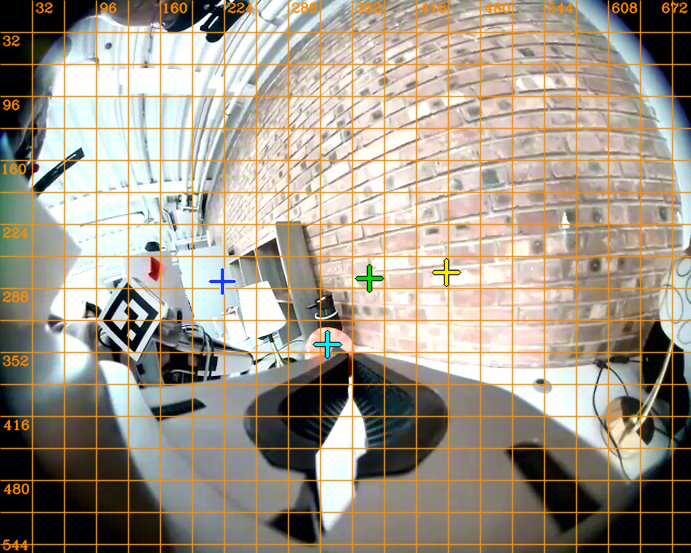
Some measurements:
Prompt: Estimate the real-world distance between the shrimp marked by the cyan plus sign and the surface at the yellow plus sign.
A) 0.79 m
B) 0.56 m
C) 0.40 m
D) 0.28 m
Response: C) 0.40 m

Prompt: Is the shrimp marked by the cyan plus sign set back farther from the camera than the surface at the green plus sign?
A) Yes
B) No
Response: B) No

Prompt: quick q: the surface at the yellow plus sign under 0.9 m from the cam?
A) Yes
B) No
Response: A) Yes

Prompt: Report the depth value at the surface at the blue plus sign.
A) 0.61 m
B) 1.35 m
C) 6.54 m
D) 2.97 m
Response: B) 1.35 m

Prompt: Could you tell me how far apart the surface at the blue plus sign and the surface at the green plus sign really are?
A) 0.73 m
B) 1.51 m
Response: B) 1.51 m

